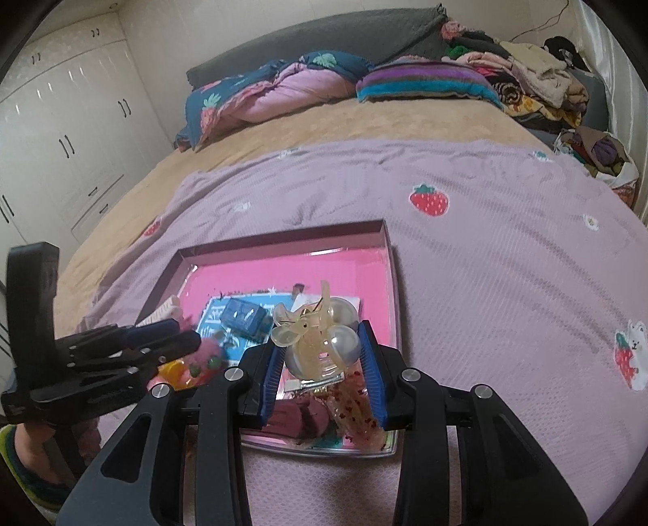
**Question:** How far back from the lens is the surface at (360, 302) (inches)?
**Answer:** 9.5 in

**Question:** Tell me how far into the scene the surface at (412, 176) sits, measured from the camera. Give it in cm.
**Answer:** 37.0 cm

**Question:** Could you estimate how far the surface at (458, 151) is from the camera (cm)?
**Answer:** 40.1 cm

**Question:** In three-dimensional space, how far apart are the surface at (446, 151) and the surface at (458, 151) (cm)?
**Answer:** 2.7 cm

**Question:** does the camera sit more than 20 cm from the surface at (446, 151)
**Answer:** yes

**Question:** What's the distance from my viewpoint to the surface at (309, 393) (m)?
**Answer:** 0.164 m

